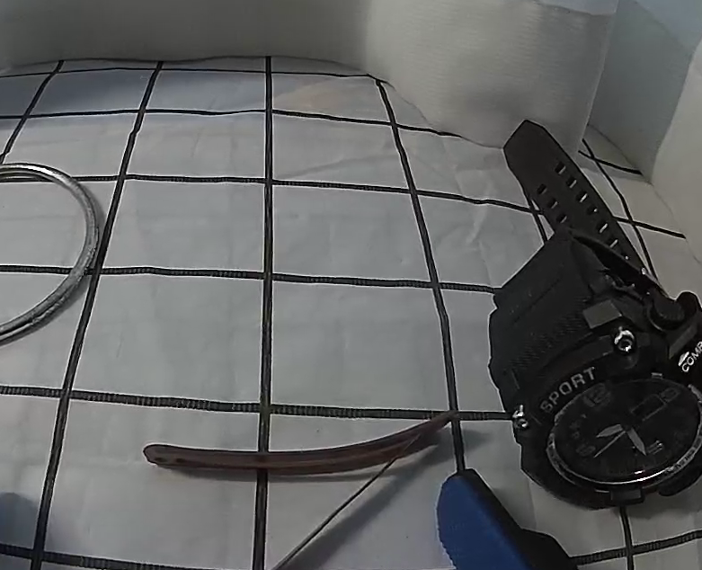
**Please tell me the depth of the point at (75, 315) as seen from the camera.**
5.1 in

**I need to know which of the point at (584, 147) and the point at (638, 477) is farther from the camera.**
The point at (584, 147)

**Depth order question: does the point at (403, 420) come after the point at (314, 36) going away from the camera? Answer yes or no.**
No

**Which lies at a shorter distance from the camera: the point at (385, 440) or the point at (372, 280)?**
The point at (385, 440)

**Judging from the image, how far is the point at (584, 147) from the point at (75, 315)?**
8.4 in

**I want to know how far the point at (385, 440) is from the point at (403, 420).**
0.5 in

